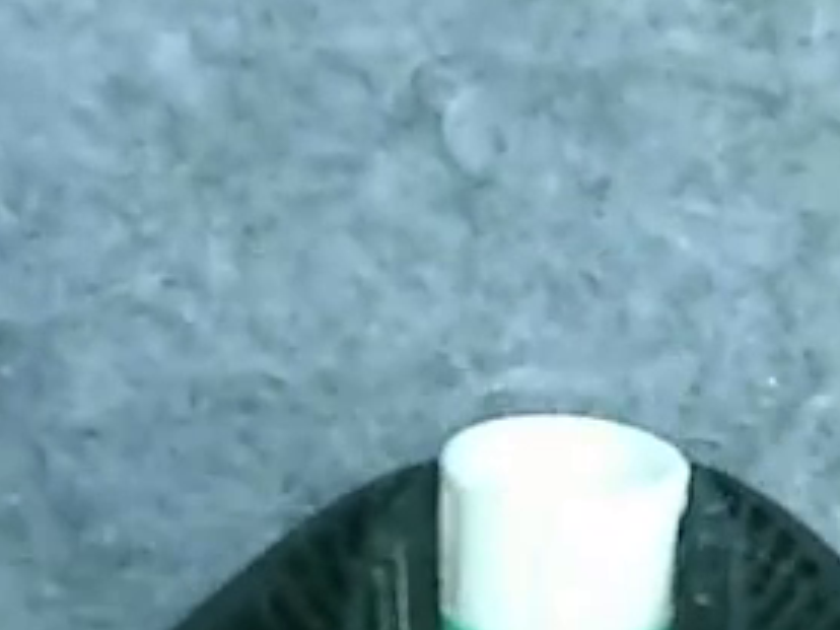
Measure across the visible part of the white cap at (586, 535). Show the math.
True size ~ 1.9 cm
Edge pixels: (441, 520), (674, 545)
Size in the image = sqrt((674 - 441)**2 + (545 - 520)**2) = 234 px
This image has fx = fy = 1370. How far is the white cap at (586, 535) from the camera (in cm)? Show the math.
Depth = focal length * true size / size in the image = 1370 * 1.9 / 234 = 11.1 cm
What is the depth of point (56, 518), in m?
0.13
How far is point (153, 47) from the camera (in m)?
0.12
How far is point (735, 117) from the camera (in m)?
0.12
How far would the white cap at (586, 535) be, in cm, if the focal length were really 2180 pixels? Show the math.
Depth = focal length * true size / size in the image = 2180 * 1.9 / 234 = 17.7 cm
